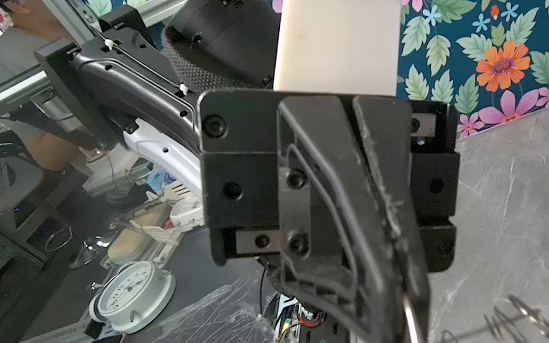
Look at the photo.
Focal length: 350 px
What's the depth of the surface at (405, 206) in this frame? Use inches. No need to be exact. Digits only.
3

What's the distance to the surface at (457, 80) from the camera position? Use inches. No need to be exact. Digits only.
24

What's the distance from my viewpoint to the surface at (524, 127)? Use inches. No need to be exact. Digits only.
21

Depth reading at the surface at (102, 305)? Use inches. No need to be exact. Digits only.
29

Is it the surface at (289, 68) or the surface at (144, 284) that's farther from the camera?
surface at (144, 284)

please estimate depth for the surface at (534, 265)
Use inches. No need to be exact. Digits only.
14

